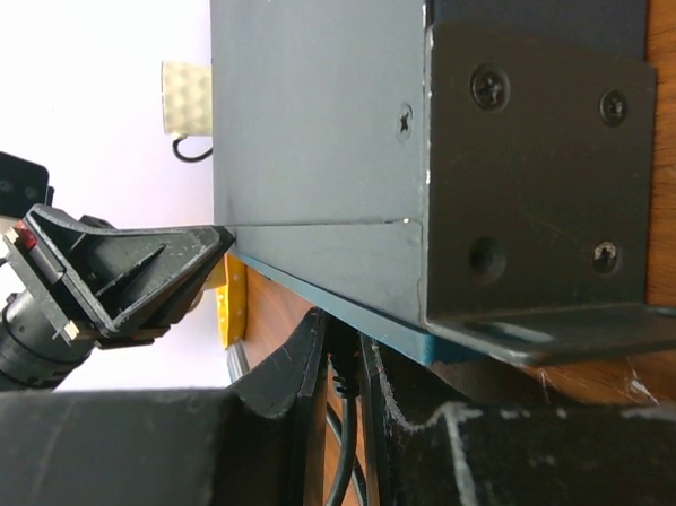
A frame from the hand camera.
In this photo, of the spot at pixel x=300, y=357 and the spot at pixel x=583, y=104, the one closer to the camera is the spot at pixel x=583, y=104.
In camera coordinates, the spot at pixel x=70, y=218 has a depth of 29 cm.
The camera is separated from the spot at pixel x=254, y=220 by 21 cm.
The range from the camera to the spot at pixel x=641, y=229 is 7 cm.
